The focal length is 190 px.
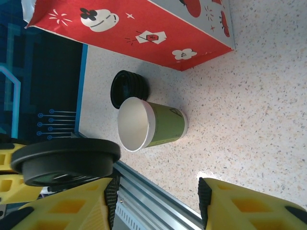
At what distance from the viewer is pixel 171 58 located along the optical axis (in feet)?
1.006

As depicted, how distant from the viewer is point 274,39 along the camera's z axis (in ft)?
0.826

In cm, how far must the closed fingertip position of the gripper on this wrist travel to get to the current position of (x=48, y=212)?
4.8

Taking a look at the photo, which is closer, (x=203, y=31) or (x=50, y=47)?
(x=203, y=31)

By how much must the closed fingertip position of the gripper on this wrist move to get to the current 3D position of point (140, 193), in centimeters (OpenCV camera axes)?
(-3.4, 15.1, 36.0)

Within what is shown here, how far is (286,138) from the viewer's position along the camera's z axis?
23.8 cm

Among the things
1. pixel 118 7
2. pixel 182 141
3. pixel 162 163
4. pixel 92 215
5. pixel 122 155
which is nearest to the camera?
pixel 92 215

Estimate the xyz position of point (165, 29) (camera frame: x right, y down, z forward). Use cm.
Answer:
(1.3, -10.6, 22.7)

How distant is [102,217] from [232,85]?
0.908ft

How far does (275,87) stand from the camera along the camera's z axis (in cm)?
24.9

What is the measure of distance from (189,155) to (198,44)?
196mm

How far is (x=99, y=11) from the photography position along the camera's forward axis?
188 mm

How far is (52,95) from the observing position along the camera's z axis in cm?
74.8

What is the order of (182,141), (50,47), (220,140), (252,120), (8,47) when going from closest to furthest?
(252,120), (220,140), (182,141), (8,47), (50,47)

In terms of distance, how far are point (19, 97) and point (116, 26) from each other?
0.646 metres

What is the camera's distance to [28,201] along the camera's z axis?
0.182 meters

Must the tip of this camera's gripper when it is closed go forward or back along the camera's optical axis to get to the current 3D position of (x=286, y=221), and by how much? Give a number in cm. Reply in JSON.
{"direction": "back", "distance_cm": 3.8}

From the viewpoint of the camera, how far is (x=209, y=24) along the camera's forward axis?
24.5cm

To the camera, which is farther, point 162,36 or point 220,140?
point 220,140

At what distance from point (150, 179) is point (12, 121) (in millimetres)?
580

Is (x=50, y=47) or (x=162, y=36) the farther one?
(x=50, y=47)

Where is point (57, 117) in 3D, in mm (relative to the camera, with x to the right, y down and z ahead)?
(-402, 5, 775)

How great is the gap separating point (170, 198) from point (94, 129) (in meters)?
0.382

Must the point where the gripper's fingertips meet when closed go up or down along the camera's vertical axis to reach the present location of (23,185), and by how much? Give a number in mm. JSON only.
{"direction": "down", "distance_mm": 28}

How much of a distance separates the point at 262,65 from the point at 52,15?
268 millimetres

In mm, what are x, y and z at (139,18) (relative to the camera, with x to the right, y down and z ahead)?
(-16, -107, 202)

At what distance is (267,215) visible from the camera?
0.190 ft
